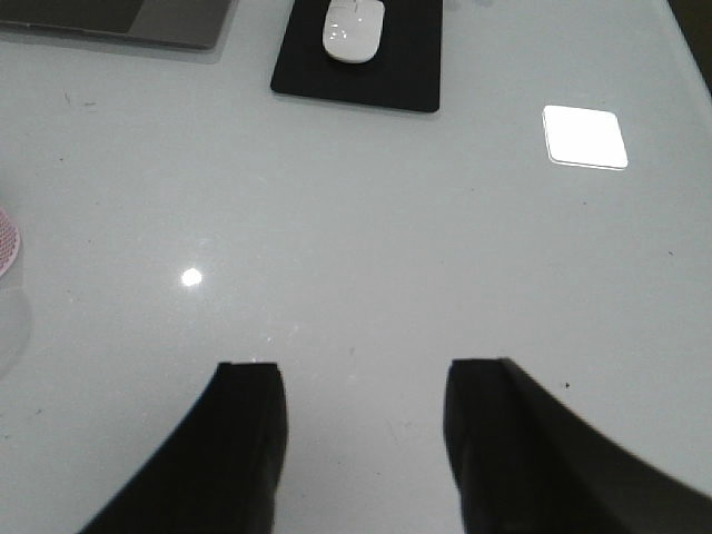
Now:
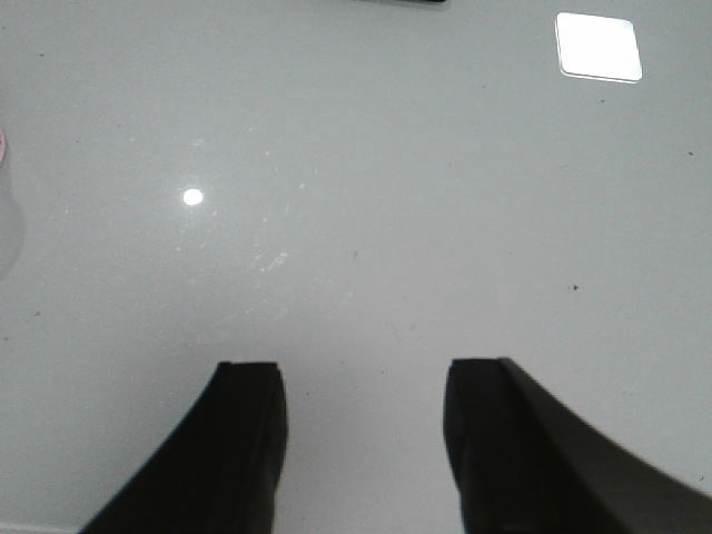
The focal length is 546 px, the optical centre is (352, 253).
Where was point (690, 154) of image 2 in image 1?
[680, 237]
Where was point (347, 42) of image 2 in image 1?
[347, 137]
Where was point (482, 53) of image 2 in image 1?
[474, 145]
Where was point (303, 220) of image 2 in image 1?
[305, 308]
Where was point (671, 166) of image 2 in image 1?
[663, 249]
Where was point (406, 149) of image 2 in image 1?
[404, 237]
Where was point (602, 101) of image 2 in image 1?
[591, 188]
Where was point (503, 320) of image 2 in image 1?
hidden
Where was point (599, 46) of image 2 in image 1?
[585, 136]
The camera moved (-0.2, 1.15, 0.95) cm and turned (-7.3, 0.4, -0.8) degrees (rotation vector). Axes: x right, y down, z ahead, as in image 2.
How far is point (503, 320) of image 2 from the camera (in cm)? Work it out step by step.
Same point in image 1: hidden, so can't triangulate
Depth ≈ 35.7 cm
